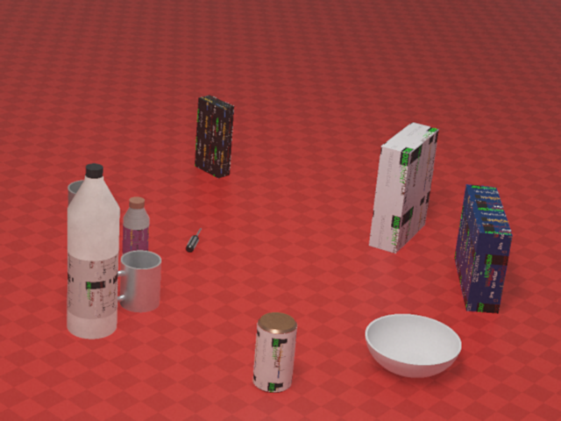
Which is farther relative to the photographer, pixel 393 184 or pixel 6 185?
pixel 6 185

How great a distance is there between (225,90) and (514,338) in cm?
138.3

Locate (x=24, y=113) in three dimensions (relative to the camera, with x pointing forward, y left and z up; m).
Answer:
(3.042, 0.655, 0.248)

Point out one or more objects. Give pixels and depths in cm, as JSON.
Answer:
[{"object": "bowl", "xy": [412, 345], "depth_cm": 214.0}, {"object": "bottle", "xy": [93, 258], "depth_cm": 202.3}]

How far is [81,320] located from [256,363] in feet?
1.08

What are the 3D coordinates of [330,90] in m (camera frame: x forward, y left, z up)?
(3.393, -0.144, 0.342)

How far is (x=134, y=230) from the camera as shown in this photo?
2.32 metres

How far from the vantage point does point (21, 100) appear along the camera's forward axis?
10.254 feet

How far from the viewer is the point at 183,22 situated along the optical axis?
3891 mm

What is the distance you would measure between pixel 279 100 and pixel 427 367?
1424 mm

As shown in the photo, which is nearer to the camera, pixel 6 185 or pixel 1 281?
pixel 1 281

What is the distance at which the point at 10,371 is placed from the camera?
1.98 m

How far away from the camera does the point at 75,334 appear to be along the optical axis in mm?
2095

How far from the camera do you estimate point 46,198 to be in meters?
2.60

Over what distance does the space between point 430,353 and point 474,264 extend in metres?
0.22

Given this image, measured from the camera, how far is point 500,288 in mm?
2266

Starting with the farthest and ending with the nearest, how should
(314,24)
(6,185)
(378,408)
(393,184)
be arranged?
(314,24), (6,185), (393,184), (378,408)

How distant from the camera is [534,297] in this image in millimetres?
2361
